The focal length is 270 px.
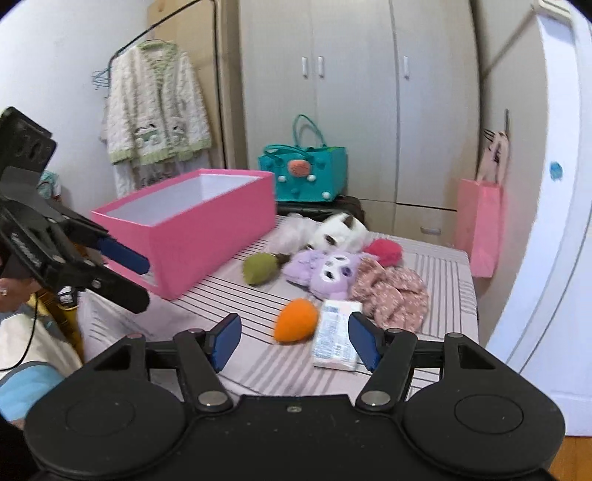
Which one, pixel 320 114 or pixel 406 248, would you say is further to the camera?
pixel 320 114

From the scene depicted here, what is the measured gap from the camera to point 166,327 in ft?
0.986

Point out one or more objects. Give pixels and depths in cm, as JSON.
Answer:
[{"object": "purple plush", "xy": [326, 274], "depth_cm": 34.1}, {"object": "white plush", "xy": [340, 229], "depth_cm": 38.7}, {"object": "tissue pack", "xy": [335, 340], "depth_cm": 25.1}, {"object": "teal bag", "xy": [303, 174], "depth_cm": 101.0}, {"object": "open pink box", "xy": [207, 252], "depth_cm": 39.1}, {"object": "floral cloth", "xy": [392, 292], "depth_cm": 28.7}]

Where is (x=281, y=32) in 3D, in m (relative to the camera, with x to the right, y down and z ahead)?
(-0.053, -1.007, 0.929)

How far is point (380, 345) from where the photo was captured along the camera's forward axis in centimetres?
9.4

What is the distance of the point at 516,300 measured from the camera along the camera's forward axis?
0.486 meters

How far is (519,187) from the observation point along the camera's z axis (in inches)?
19.41

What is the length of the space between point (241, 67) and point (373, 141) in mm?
810

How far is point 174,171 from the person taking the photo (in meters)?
1.520

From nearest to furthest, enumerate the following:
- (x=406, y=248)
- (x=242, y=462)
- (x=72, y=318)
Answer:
(x=242, y=462) → (x=406, y=248) → (x=72, y=318)

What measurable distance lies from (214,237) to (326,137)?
35.62 inches

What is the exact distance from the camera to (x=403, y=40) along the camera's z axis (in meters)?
0.788

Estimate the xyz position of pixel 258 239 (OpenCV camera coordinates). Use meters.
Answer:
(-0.065, -0.033, 0.511)

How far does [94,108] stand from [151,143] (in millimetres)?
718

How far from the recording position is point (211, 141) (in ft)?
4.338

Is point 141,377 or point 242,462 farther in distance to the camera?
point 141,377

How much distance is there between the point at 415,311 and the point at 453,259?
0.681 ft

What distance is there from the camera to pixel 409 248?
46.2cm
